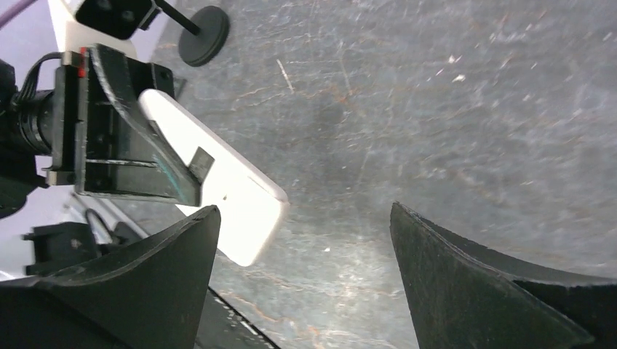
The camera sees point (x=572, y=222) at a depth of 26 cm.
The distance from the camera to point (x=508, y=331) is 6 cm.
Relative to the camera, point (x=457, y=41) is deeper than point (x=568, y=211) by 8 cm.
